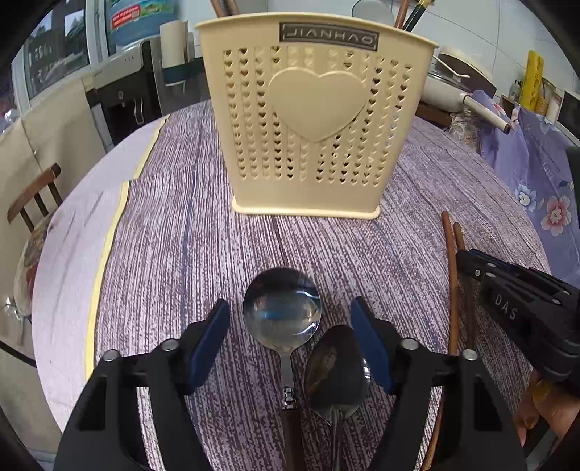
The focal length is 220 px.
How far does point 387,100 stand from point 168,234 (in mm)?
192

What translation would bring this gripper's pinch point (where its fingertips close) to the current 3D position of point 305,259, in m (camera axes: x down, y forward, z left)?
(-0.023, 0.025, -0.011)

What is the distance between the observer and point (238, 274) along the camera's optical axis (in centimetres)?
14.8

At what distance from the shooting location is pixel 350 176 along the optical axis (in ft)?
0.503

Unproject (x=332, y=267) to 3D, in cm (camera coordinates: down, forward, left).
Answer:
(1.7, 15.2, -3.0)

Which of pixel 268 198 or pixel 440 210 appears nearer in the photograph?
pixel 268 198

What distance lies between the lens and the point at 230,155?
0.143m

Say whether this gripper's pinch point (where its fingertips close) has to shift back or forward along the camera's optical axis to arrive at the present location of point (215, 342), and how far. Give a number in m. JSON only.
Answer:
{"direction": "back", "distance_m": 0.040}

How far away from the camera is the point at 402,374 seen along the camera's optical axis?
61mm

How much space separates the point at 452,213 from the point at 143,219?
321mm

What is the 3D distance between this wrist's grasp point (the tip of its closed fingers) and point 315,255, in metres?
0.042

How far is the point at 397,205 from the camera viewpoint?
0.197 metres

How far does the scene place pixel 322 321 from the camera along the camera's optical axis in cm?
13.0

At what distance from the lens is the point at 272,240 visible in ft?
0.550

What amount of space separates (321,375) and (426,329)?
8.1cm

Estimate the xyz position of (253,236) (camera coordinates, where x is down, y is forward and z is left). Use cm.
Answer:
(-0.5, 17.0, 2.8)

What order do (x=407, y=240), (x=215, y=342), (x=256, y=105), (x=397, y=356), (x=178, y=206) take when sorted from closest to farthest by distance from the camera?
(x=397, y=356), (x=215, y=342), (x=256, y=105), (x=407, y=240), (x=178, y=206)

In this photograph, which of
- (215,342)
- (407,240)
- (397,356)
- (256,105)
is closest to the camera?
(397,356)

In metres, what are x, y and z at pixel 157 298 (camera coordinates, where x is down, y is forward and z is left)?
(0.039, 0.135, 0.095)

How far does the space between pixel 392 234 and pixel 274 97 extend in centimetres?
13.8

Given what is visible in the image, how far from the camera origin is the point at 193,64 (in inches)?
19.29

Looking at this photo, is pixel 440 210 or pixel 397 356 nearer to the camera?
pixel 397 356

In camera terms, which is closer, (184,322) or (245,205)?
(184,322)

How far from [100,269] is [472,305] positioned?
32.1 centimetres

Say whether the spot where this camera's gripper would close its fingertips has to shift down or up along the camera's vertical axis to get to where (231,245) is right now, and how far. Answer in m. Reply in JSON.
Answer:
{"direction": "up", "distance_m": 0.033}

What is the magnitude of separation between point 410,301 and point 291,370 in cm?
9.3

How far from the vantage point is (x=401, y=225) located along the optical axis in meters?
0.182
